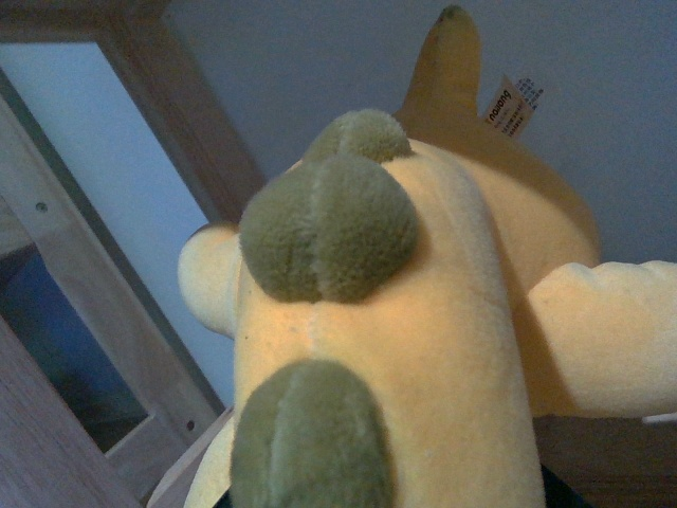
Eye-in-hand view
* **real distance pixel column 161, row 391 to the plush @ column 423, row 339:** 563 millimetres.
* **depth reading for pixel column 623, row 409:** 108 millimetres.
* **distance from pixel column 339, row 409 to pixel column 623, row 409:** 94 millimetres.
* **camera range gap pixel column 602, row 294 over the plush @ column 423, row 339:** 46 millimetres.
